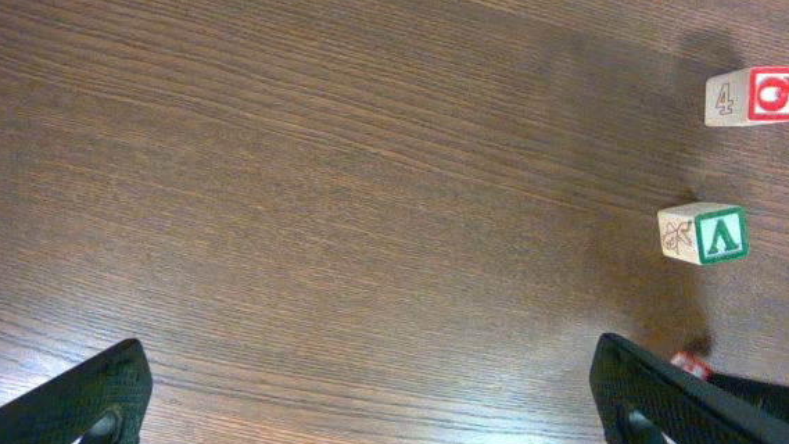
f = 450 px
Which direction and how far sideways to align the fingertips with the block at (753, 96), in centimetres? Right: 21.2 centimetres
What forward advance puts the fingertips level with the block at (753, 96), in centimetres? Approximately 18.0 centimetres
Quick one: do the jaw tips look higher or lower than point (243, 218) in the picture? Lower
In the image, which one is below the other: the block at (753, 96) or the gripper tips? The gripper tips
